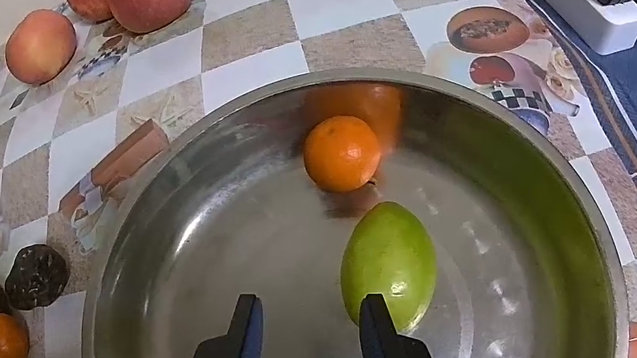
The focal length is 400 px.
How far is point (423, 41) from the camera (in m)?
0.215
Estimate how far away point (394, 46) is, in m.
0.219
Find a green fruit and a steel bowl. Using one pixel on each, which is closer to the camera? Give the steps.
Green fruit: at (390, 254), depth ≈ 14.3 cm
Steel bowl: at (227, 215), depth ≈ 20.5 cm
Depths: 14.3 < 20.5
Closer to the camera: green fruit
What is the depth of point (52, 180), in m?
0.248
